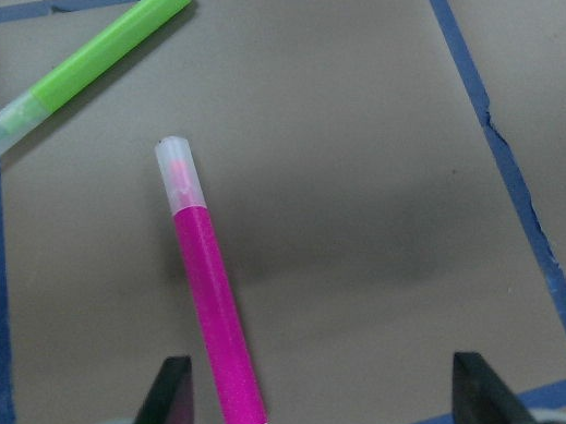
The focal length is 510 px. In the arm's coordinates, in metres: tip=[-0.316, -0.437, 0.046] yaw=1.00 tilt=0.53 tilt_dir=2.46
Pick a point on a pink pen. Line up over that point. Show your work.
Pink pen: at (223, 336)
Going straight down, the gripper lands at: (305, 384)
Error right in the image ~ -0.033 m
Error up in the image ~ 0.018 m
Image right, in the arm's axes = (cos(yaw), sin(yaw)) = (cos(1.00), sin(1.00)) = (0.540, 0.841)
Image up, in the arm's axes = (-sin(yaw), cos(yaw)) = (-0.841, 0.540)
Move = error right * image right + error up * image up = -0.033 * (0.540, 0.841) + 0.018 * (-0.841, 0.540) = (-0.033, -0.018) m
New position = tip + move = (-0.316, -0.437) + (-0.033, -0.018) = (-0.349, -0.455) m
Distance to move = sqrt((-0.033)**2 + (-0.018)**2) = 0.038 m
Lined up already (within 0.02 m)? 0.038 >= 0.02, so no
